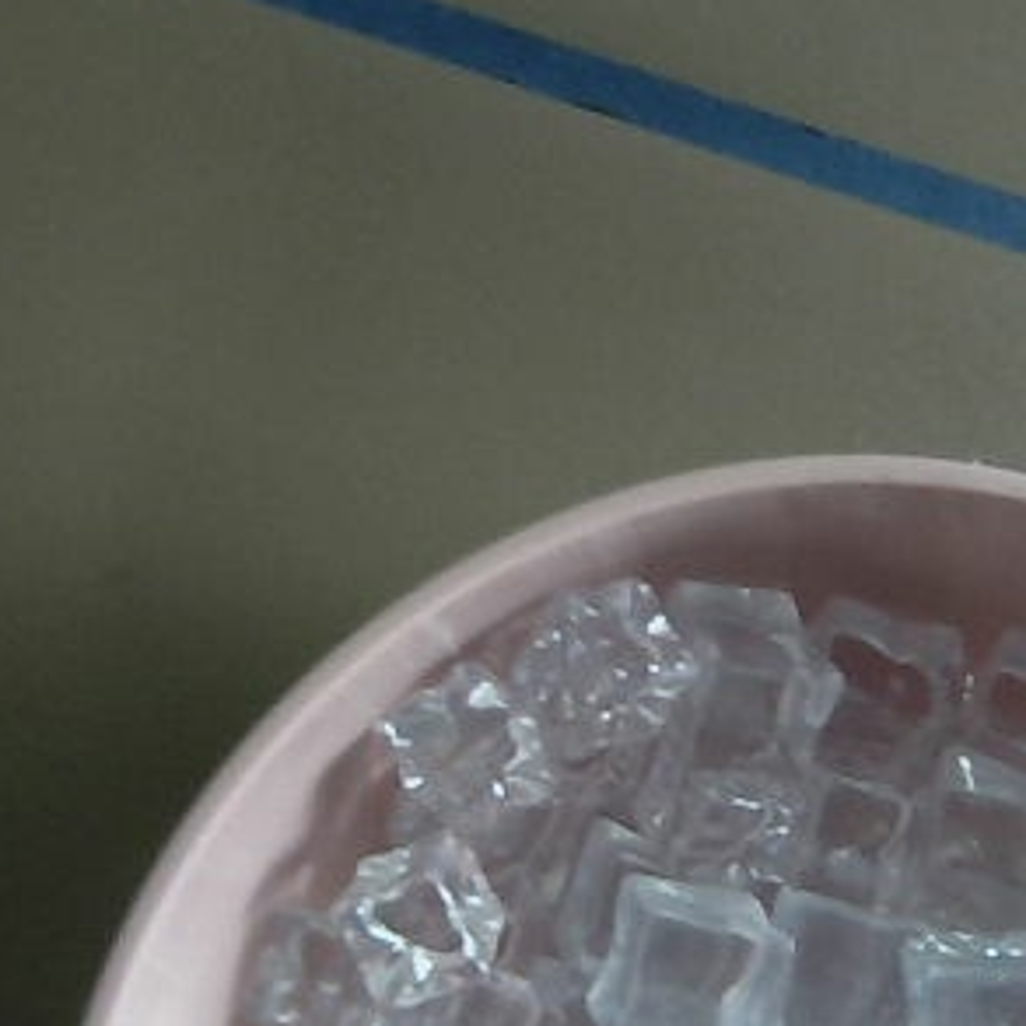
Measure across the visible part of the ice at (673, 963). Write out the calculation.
Physical size ≈ 2.7 cm
Opposite edges: (610, 953), (786, 981)
Apparent size = √((786 - 610)² + (981 - 953)²) = 178 px
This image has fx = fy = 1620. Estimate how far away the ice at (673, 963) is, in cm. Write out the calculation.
Depth = focal length × physical size / apparent size = 1620 × 2.7 / 178 = 24.6 cm
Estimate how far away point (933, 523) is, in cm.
21.9
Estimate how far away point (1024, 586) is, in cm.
23.5
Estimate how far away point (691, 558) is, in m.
0.24
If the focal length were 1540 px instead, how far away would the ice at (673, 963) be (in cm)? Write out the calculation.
Depth = focal length × physical size / apparent size = 1540 × 2.7 / 178 = 23.4 cm
